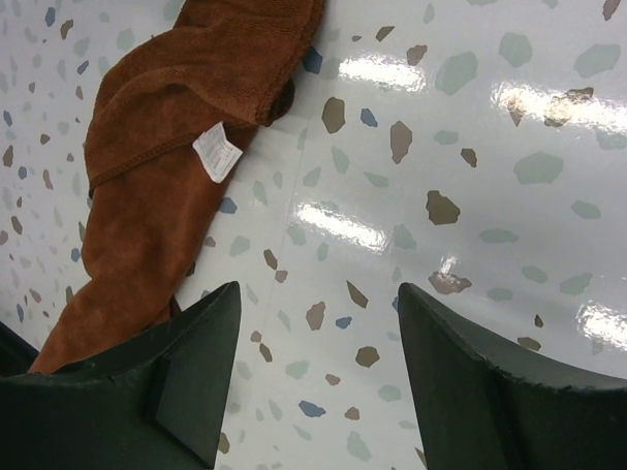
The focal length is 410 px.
Not the pixel distance, the real one: how far is the point at (547, 182) from the towel at (180, 103) (m)? Reply in plain English.
Answer: About 0.204 m, straight-line.
Not the pixel distance, the real one: how far is the point at (609, 336) from the point at (156, 220) (m)? Reply in plain English.
Answer: About 0.275 m, straight-line.
Not the pixel distance, the real one: how far is the point at (213, 86) from the point at (458, 420) (m)? Reply in plain English.
Answer: About 0.195 m, straight-line.
